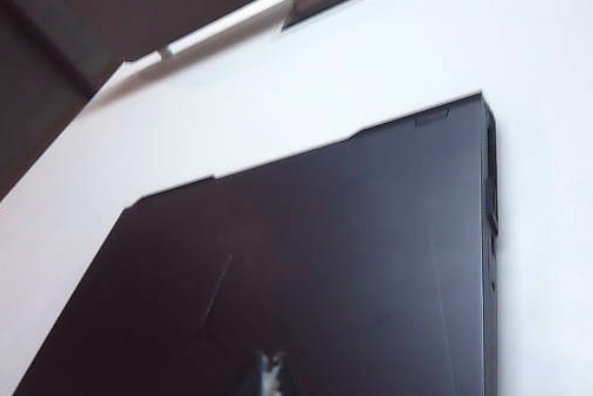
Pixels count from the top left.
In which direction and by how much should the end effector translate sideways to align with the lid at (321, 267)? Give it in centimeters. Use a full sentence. To line the gripper up with the lid at (321, 267), it needs to move 0.9 centimetres right.
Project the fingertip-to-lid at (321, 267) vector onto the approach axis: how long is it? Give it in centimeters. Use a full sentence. The approach-axis offset between the TCP and the lid at (321, 267) is 17.8 centimetres.
